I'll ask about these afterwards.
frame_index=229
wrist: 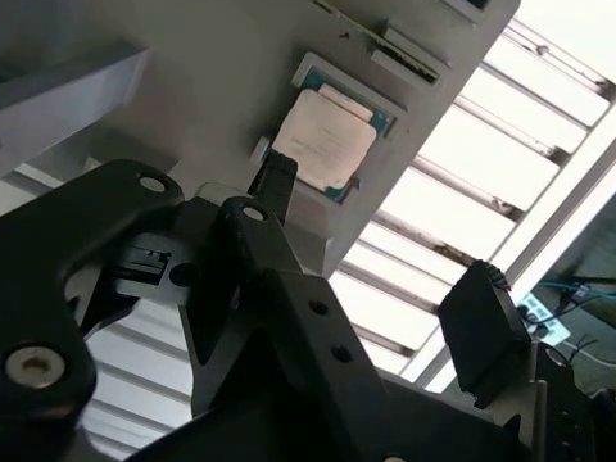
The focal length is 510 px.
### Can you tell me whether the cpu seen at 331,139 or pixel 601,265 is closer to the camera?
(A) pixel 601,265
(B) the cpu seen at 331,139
B

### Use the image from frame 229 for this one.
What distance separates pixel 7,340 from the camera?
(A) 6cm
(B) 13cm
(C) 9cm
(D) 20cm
A

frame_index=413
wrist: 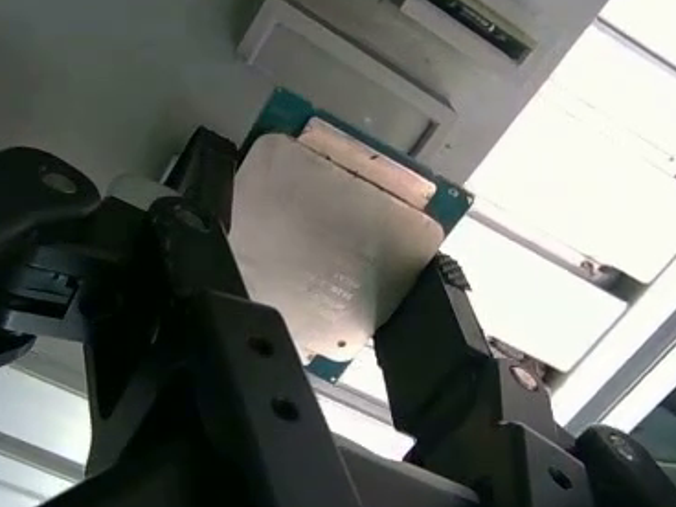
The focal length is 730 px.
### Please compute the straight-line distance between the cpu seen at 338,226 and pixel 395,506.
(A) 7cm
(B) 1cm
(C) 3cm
A

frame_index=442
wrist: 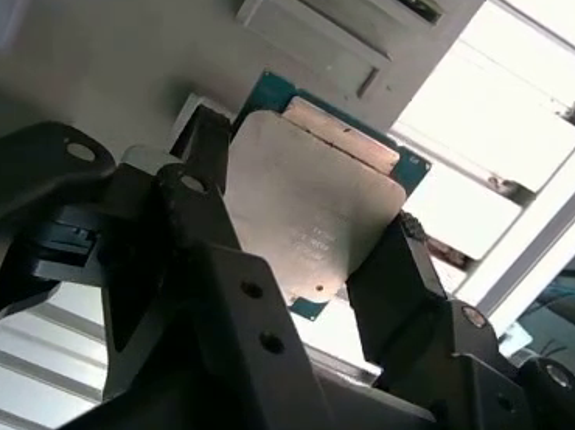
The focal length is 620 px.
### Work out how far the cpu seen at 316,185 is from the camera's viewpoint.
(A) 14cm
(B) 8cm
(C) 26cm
A

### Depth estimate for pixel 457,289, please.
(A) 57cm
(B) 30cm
B

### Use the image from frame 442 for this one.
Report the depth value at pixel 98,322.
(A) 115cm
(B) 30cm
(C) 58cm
B

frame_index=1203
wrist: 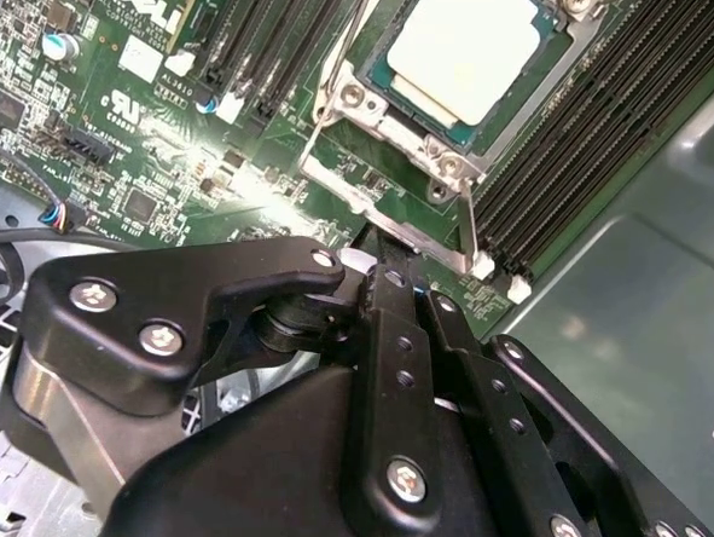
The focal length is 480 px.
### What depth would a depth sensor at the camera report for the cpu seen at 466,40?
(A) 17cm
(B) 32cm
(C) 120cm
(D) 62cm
A

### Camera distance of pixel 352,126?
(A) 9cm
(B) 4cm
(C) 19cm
C

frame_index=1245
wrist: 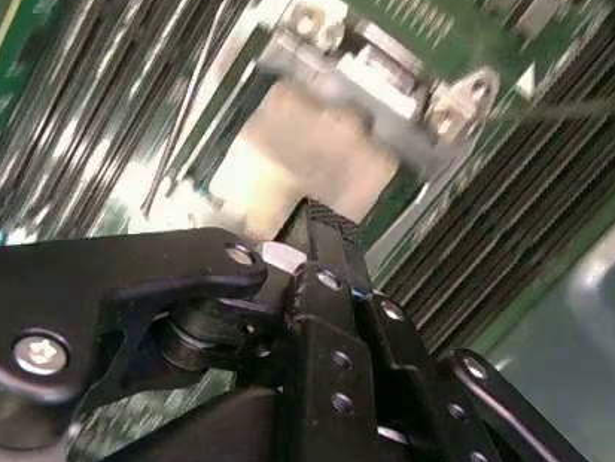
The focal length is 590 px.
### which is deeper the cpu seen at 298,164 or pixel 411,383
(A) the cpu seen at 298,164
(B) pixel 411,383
A

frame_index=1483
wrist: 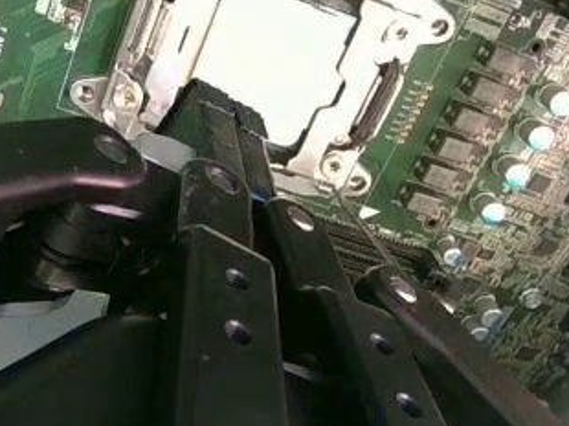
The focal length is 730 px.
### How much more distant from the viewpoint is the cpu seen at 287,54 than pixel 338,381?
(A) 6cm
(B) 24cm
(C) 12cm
C

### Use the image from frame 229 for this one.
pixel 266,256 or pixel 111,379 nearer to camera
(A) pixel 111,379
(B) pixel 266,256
B

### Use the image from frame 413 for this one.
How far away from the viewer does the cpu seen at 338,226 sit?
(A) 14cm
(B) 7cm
A

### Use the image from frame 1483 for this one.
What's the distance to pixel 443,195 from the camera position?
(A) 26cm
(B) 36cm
A

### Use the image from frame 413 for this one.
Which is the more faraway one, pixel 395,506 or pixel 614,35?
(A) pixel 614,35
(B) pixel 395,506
A

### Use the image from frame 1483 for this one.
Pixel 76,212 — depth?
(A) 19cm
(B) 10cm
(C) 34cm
B

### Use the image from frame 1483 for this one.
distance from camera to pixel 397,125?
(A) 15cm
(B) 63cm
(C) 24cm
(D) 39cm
C

